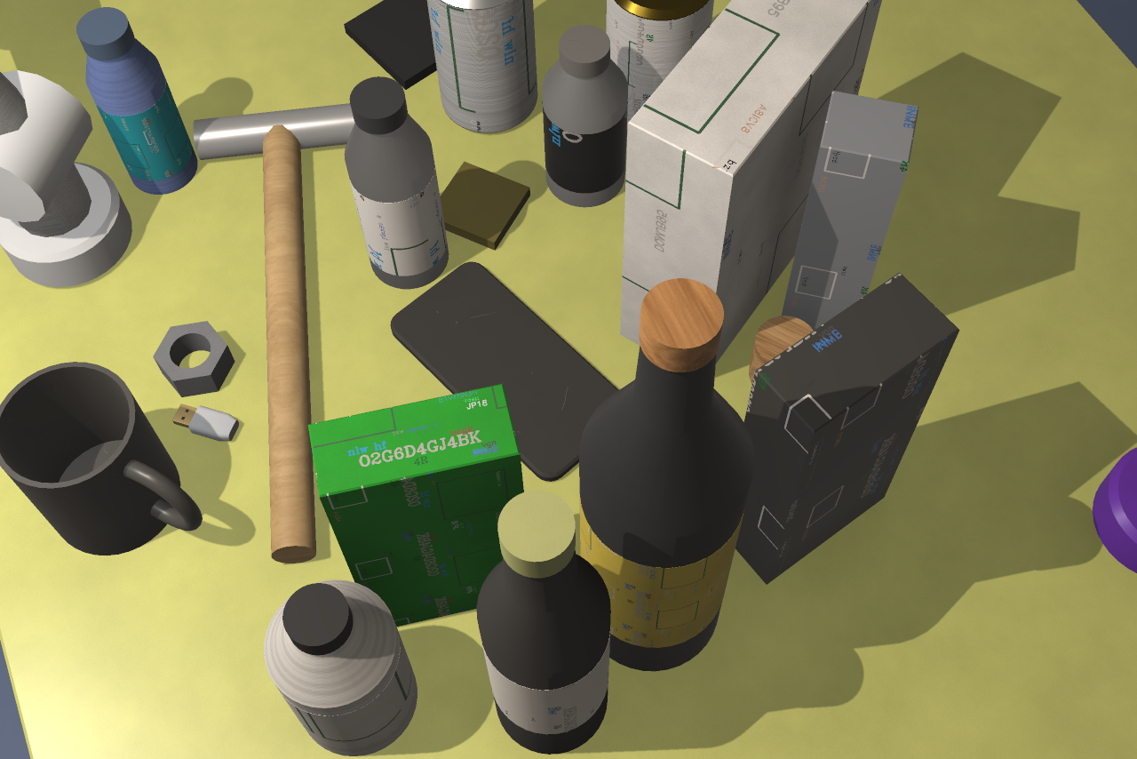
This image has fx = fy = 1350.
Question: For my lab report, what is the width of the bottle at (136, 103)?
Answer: 4.3 centimeters

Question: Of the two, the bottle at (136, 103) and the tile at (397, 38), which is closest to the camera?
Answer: the bottle

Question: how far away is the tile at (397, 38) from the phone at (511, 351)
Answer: 26.9 centimeters

